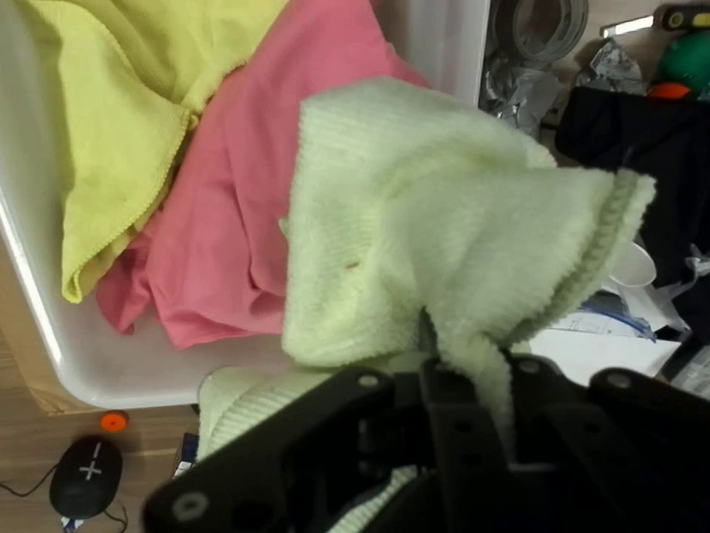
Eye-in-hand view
Which is closer to the camera if you compare the point at x=542, y=207 and the cloth at x=362, y=223?
The point at x=542, y=207
Roughly how far is the point at x=120, y=269 from the cloth at x=362, y=223 in the actual scene?
Roughly 301 mm
How far do you reckon the point at x=542, y=207 is from the point at x=432, y=274?
Roughly 32 mm
Between the point at x=47, y=491 and the point at x=154, y=431, how far is it?
Roughly 246 mm
What's the distance to the point at x=47, y=491 from the camera position?
Roughly 939 mm
depth check: the point at x=186, y=198 vs the point at x=256, y=459, which is farther
The point at x=186, y=198
I'd like the distance from the camera to the point at x=432, y=274.
Roughly 144 mm
